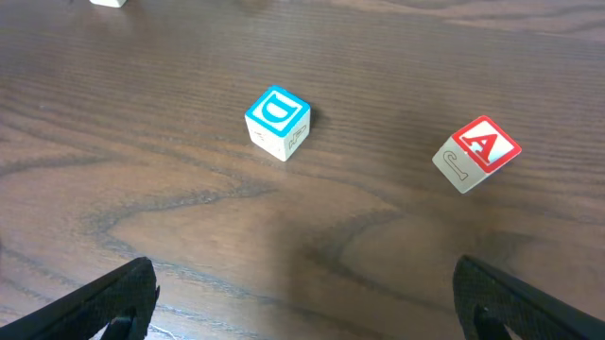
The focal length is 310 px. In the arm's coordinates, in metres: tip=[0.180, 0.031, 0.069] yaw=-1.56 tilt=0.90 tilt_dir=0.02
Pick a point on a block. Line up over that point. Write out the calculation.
Block: at (479, 147)
Where the gripper would land: (300, 300)
Error right in the image ≈ 0.101 m
Error up in the image ≈ 0.079 m
Image right, in the arm's axes = (cos(yaw), sin(yaw)) = (cos(-1.56), sin(-1.56)) = (0.011, -1.000)
Image up, in the arm's axes = (-sin(yaw), cos(yaw)) = (1.000, 0.011)
Move = error right × image right + error up × image up = 0.101 × (0.011, -1.000) + 0.079 × (1.000, 0.011) = (0.080, -0.100) m
Target = tip + move = (0.180, 0.031) + (0.080, -0.100) = (0.260, -0.069) m
Distance to move = √(0.080² + (-0.100)²) = 0.128 m
Lined up before the move (within 0.02 m)? 0.128 ≥ 0.02, so no
